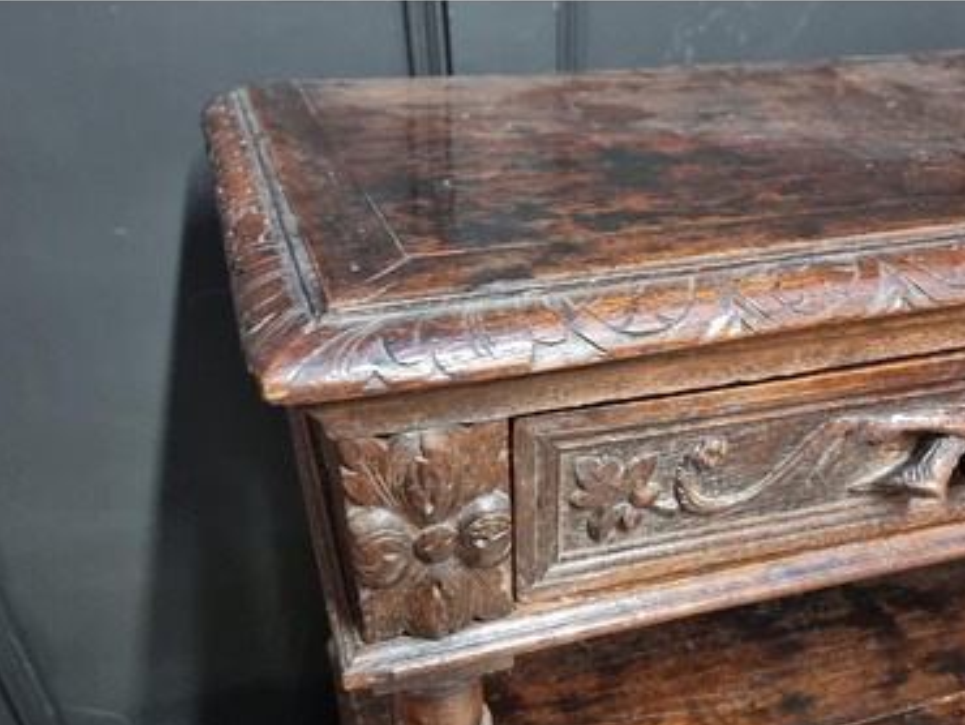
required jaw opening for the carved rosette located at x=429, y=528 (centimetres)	9
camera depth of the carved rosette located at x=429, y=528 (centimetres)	79
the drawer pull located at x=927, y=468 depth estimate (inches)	35
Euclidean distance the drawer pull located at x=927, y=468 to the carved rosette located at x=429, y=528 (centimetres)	33
